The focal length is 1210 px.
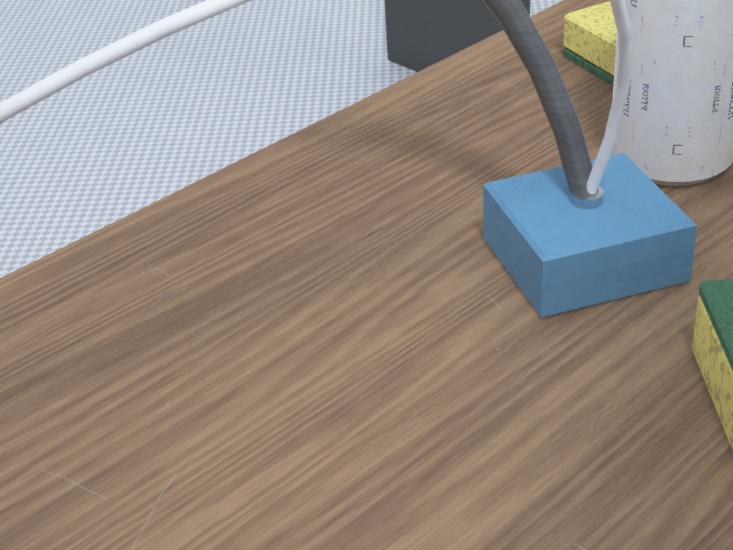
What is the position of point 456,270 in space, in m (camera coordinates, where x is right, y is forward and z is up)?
(0.043, 0.576, 0.002)

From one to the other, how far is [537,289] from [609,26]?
25.0cm

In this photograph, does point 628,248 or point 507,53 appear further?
point 507,53

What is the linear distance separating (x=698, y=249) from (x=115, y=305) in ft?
0.912

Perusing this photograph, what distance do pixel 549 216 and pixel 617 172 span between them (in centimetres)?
5.1

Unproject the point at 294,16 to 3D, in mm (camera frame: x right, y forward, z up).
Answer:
(-182, 3056, 652)

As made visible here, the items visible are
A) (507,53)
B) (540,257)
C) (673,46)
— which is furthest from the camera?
(507,53)

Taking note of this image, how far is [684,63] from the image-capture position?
580mm

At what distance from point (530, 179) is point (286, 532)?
0.217 metres

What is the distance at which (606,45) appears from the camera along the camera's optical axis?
2.332 feet

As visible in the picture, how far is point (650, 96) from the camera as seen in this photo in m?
0.597

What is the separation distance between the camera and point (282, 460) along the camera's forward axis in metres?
0.479

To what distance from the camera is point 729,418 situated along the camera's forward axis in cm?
46.6

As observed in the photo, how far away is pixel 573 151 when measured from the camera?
54.7cm

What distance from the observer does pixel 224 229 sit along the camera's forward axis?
2.028ft

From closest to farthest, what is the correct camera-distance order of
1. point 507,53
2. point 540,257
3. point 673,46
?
point 540,257 → point 673,46 → point 507,53

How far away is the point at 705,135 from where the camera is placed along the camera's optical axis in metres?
0.603

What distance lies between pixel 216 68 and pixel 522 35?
2.368 m

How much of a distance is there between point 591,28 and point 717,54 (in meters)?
0.153

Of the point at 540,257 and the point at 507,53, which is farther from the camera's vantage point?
the point at 507,53

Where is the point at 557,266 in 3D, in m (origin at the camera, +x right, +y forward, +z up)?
(0.083, 0.526, 0.003)

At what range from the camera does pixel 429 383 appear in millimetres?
511

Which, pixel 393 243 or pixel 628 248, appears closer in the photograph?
pixel 628 248
